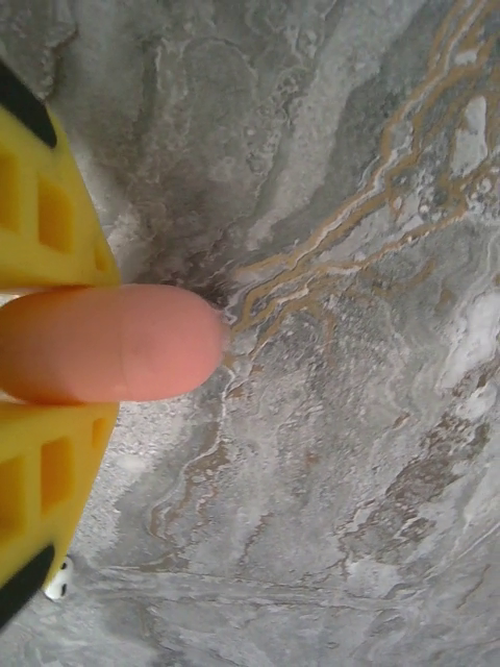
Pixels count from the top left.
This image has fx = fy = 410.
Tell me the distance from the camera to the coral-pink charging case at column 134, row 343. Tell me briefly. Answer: Roughly 7.3 cm.
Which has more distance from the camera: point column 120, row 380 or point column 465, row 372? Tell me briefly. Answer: It would be point column 465, row 372.
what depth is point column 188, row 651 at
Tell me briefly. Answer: I'd estimate 32.1 cm.
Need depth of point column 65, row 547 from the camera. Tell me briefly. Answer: Its depth is about 6.9 cm.
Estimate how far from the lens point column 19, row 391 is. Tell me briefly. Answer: Its depth is about 7.6 cm.
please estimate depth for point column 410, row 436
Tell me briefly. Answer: 16.0 cm from the camera.
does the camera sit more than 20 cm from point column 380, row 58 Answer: No.
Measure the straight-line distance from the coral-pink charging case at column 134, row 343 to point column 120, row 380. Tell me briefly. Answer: 0.8 cm
